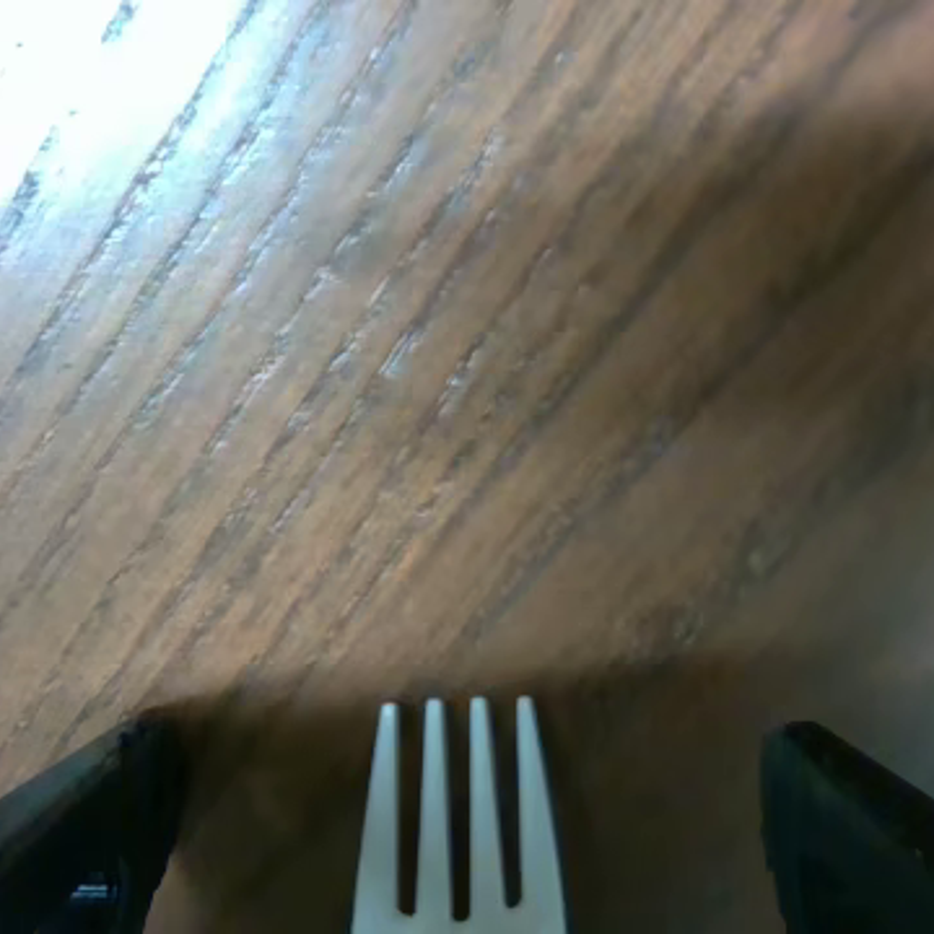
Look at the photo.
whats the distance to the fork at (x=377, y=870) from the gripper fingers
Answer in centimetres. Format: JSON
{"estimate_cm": 1.4}
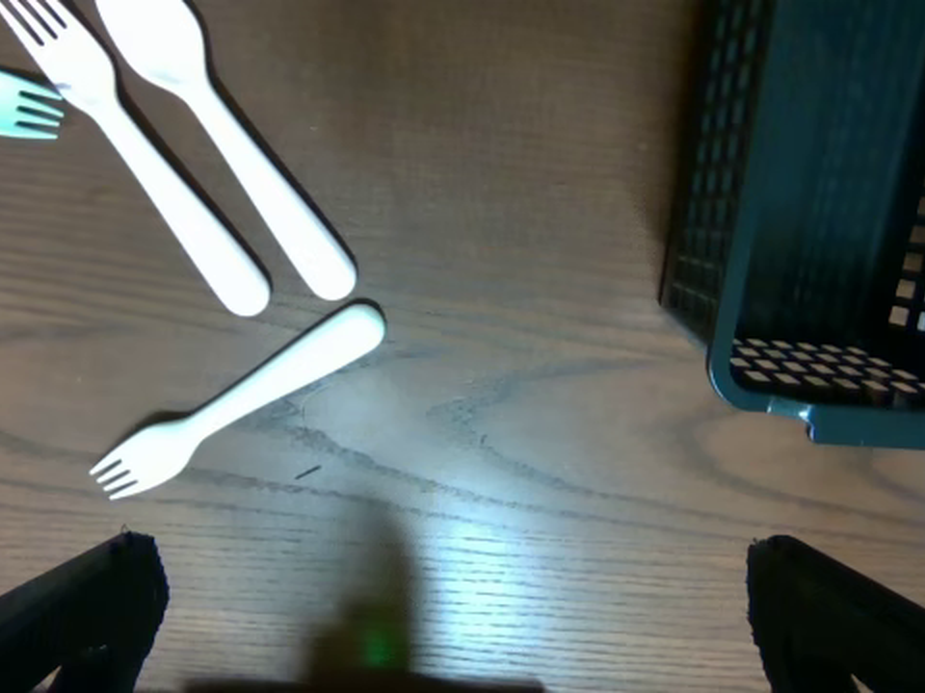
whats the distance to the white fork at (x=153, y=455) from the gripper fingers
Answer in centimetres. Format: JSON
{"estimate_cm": 24.4}
